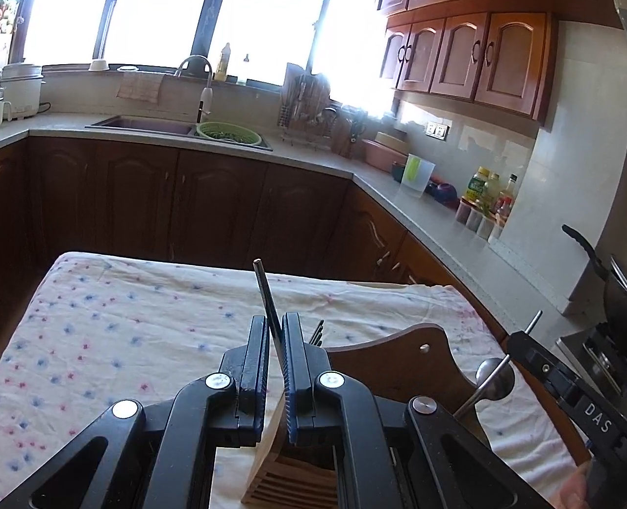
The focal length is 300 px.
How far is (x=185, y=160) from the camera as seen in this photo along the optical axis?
1044 millimetres

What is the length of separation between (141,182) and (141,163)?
3.16 inches

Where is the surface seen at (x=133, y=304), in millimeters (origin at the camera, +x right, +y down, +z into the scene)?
(-231, 67, 338)

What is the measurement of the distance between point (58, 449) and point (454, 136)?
1.76m

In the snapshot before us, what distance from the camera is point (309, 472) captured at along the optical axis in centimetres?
13.7

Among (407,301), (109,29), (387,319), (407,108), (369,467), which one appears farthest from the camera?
(407,108)

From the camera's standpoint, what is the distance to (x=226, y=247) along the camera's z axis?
4.243 ft

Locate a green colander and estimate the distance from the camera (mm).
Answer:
(230, 133), 1261 mm

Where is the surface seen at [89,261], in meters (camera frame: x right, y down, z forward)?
(-0.333, 0.013, 0.364)

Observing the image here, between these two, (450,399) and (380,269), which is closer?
(450,399)

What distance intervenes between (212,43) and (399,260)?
1575 mm

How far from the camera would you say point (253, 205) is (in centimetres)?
122.3

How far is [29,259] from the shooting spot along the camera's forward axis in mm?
958

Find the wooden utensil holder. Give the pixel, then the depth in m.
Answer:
(389, 366), 0.179 m

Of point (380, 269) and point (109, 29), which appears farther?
point (109, 29)

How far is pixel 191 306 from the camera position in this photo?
374 millimetres

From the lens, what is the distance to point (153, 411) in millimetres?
63

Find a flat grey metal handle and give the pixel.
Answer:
(263, 290)

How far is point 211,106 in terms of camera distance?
4.579 ft

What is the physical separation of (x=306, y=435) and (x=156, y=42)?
1996mm
